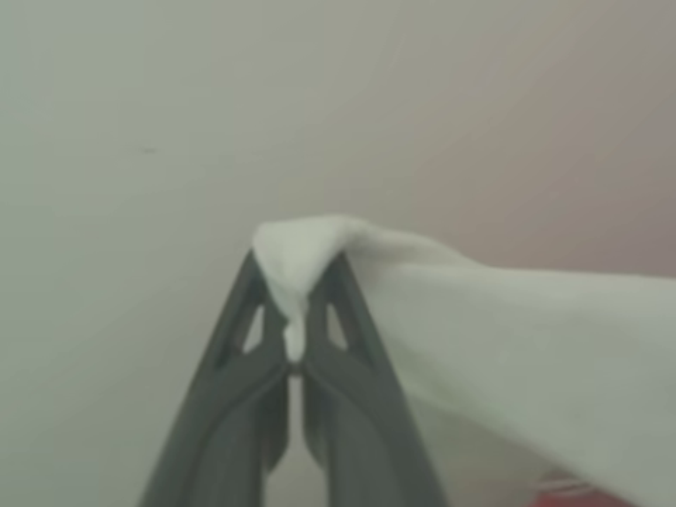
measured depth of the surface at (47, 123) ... 31.1 cm
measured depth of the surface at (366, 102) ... 32.5 cm
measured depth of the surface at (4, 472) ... 39.6 cm
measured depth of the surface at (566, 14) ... 31.7 cm
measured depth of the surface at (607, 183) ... 36.0 cm
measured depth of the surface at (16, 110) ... 30.7 cm
